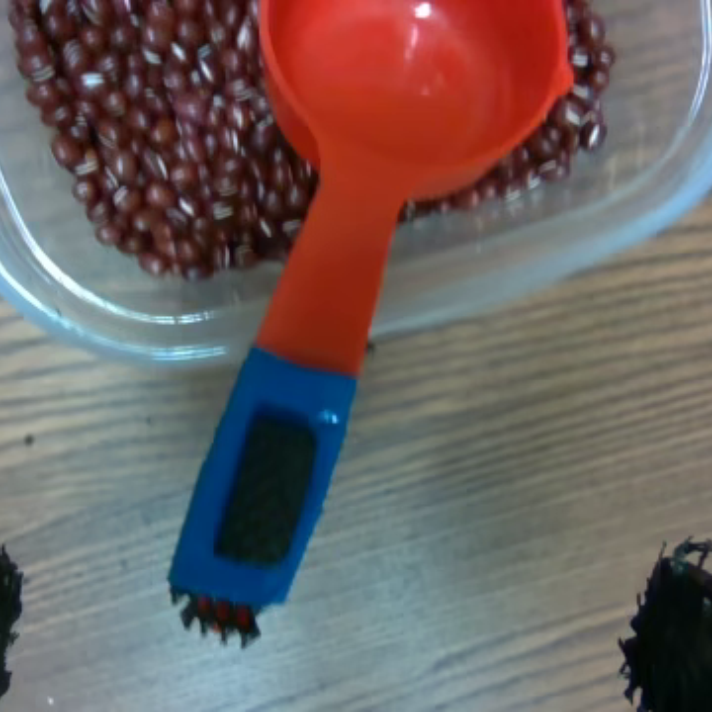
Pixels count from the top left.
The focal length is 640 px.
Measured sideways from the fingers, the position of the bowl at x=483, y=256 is 30 millimeters right.
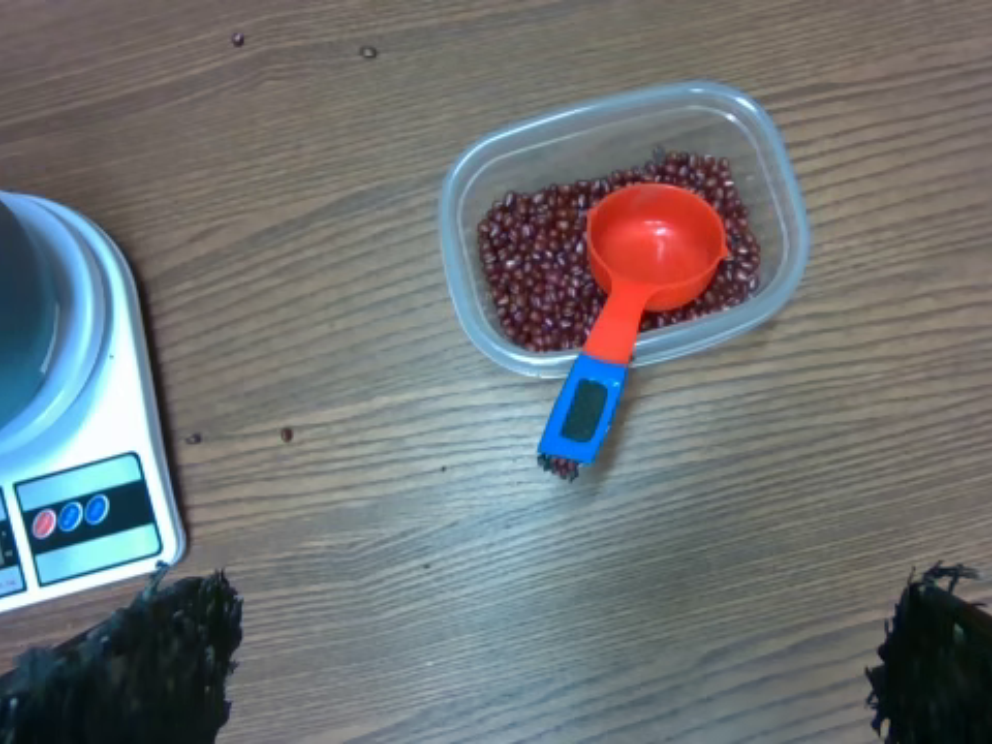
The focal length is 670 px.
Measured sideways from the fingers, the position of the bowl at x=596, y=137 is 11 millimeters right.
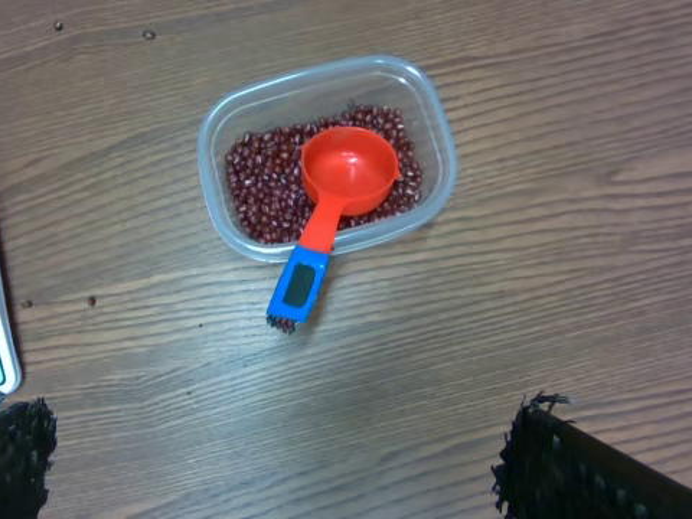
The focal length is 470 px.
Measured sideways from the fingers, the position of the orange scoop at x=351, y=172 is 46 millimeters right.
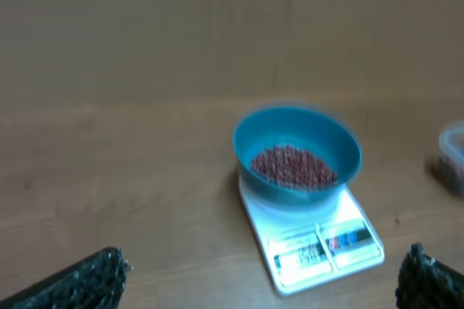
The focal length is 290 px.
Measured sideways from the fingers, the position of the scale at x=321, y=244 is 69 millimeters right.
